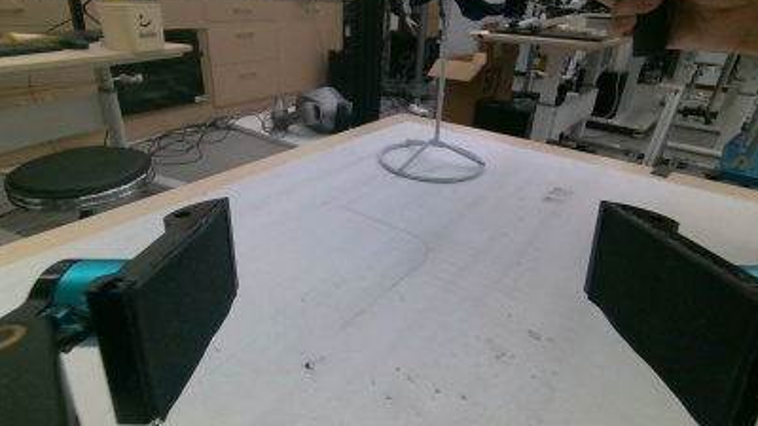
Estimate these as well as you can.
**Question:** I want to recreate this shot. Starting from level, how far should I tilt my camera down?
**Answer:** Approximately 28 degrees

